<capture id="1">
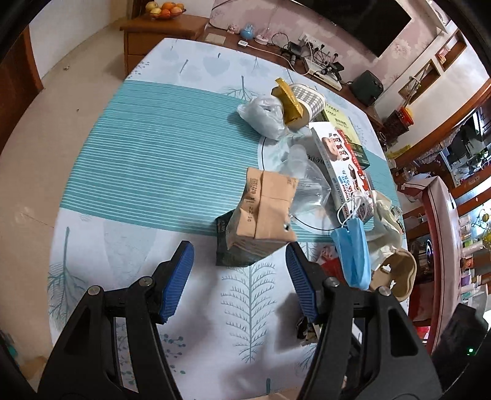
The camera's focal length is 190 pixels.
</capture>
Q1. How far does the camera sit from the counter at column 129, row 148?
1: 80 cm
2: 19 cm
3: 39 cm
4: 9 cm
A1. 2: 19 cm

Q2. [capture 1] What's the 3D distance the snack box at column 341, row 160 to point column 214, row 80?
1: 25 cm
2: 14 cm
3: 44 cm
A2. 1: 25 cm

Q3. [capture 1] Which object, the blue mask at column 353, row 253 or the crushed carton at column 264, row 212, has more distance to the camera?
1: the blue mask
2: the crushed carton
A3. 1: the blue mask

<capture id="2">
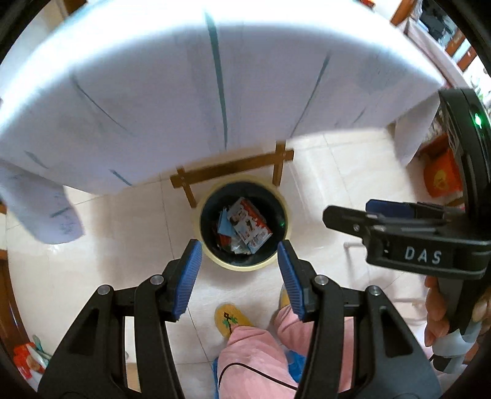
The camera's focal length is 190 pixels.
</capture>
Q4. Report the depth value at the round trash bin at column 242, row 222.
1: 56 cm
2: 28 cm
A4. 1: 56 cm

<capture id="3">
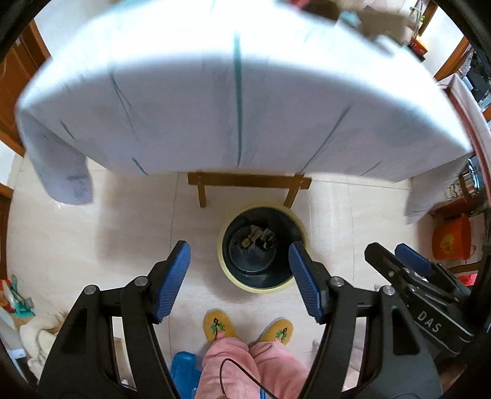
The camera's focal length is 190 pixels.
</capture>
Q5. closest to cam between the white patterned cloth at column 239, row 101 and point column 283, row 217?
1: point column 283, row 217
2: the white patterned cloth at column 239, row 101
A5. 2: the white patterned cloth at column 239, row 101

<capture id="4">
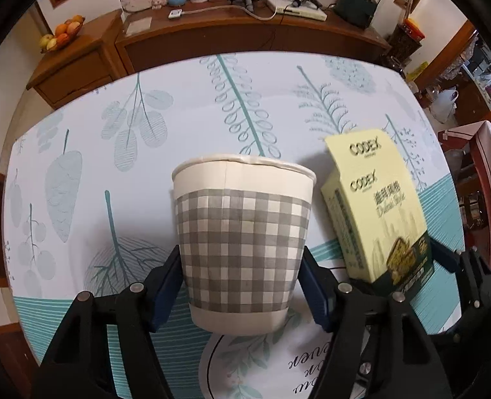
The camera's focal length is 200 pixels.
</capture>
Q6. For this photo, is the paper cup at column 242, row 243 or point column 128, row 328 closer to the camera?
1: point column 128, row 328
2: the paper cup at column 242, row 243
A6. 1: point column 128, row 328

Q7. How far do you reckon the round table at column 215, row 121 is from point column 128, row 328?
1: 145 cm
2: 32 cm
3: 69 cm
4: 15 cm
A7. 4: 15 cm

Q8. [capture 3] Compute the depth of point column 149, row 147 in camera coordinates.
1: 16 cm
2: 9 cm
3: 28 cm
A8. 1: 16 cm

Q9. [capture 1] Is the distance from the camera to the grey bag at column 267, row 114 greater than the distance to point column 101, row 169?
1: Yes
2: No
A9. 1: Yes

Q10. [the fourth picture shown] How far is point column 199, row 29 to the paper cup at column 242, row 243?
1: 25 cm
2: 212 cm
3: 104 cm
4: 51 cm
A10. 3: 104 cm

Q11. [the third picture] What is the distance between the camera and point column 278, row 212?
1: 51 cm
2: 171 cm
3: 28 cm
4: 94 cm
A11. 1: 51 cm

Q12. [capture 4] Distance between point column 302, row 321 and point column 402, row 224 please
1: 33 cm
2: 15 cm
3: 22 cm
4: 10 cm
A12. 4: 10 cm

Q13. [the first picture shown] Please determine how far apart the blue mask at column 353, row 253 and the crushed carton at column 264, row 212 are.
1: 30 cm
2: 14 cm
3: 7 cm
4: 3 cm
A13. 2: 14 cm

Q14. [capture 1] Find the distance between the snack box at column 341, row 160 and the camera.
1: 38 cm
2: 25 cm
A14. 2: 25 cm

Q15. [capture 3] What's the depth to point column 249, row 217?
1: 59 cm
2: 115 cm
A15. 1: 59 cm

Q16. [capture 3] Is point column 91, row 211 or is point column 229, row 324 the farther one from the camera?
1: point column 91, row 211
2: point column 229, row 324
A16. 1: point column 91, row 211

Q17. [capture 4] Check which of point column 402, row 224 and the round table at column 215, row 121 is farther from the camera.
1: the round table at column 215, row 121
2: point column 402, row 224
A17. 1: the round table at column 215, row 121

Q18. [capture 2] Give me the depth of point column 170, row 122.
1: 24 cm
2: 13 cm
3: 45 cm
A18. 2: 13 cm

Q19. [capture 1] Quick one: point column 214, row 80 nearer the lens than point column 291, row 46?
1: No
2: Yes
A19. 2: Yes

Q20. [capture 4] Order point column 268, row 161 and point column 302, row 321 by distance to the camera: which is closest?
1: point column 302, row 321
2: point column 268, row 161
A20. 2: point column 268, row 161

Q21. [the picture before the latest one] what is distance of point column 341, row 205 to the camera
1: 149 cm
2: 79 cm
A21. 2: 79 cm

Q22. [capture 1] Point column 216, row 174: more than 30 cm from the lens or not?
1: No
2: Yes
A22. 1: No

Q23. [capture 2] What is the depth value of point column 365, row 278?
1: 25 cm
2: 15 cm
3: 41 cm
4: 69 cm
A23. 4: 69 cm

